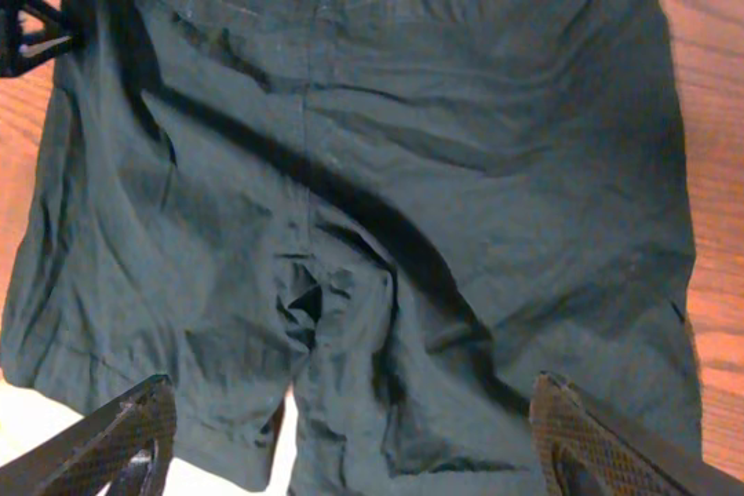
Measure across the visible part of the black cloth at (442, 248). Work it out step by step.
True size ~ 54.5 cm
Endpoints: (19, 248), (693, 248)
Size in pixels = 693 - 19 = 674 px
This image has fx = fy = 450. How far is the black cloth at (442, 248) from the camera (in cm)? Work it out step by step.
Distance from the camera = focal length * true size / size in pixels = 450 * 54.5 / 674 = 36.4 cm
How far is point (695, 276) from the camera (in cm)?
29.4
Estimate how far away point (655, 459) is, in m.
0.06
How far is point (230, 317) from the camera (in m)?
0.36
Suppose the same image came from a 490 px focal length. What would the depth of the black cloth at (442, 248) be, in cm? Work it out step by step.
Distance from the camera = focal length * true size / size in pixels = 490 * 54.5 / 674 = 39.6 cm
